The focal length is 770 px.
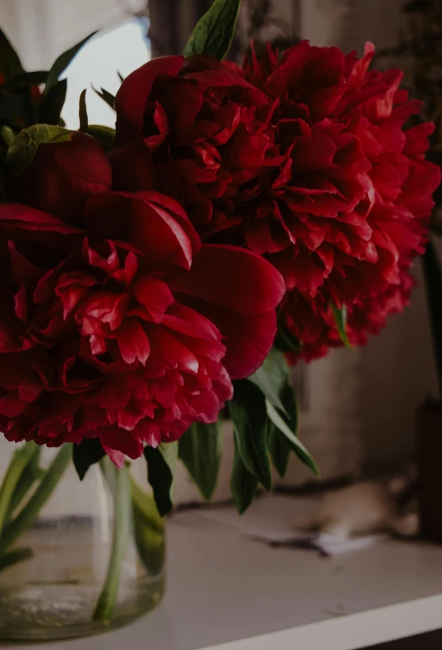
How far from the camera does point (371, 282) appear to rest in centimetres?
38

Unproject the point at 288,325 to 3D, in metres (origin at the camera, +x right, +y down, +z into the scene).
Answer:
(0.04, 0.00, 0.42)

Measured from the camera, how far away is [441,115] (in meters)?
0.62

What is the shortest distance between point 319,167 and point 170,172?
7 cm

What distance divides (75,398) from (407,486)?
50cm

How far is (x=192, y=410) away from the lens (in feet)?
1.06

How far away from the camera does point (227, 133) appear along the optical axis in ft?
1.12

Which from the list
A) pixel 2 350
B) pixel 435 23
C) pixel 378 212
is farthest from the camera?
pixel 435 23

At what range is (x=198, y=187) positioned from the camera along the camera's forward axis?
348 mm

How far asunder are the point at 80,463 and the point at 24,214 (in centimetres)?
15

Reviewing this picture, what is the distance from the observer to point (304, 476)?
853mm

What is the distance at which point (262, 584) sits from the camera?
22.6 inches

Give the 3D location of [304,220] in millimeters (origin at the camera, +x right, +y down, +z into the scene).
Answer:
(38, -48, 352)

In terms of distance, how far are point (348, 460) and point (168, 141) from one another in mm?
595

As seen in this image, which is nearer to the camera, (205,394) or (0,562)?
(205,394)

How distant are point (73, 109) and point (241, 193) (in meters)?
0.43

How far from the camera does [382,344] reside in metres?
0.93

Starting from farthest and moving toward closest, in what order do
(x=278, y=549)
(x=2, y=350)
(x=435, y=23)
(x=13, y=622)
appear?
1. (x=435, y=23)
2. (x=278, y=549)
3. (x=13, y=622)
4. (x=2, y=350)

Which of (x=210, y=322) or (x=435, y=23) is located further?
(x=435, y=23)

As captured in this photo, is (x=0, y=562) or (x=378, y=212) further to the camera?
(x=0, y=562)

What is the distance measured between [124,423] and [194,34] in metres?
0.20

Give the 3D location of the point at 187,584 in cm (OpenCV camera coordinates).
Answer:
(-3, 19, 58)

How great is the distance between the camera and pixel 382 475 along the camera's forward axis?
2.99 ft
